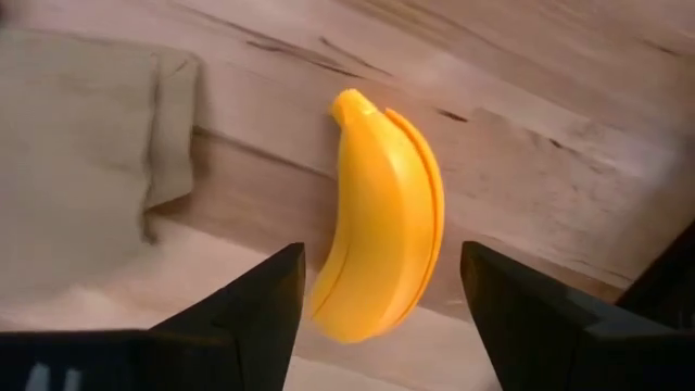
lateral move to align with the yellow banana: Left by 0.2 cm
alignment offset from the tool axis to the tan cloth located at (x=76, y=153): Left by 10.5 cm, up by 2.8 cm
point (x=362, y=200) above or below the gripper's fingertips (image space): Above
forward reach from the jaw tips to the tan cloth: 2.0 cm
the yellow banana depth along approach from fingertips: 0.5 cm
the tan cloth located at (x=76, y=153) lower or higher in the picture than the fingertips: Higher
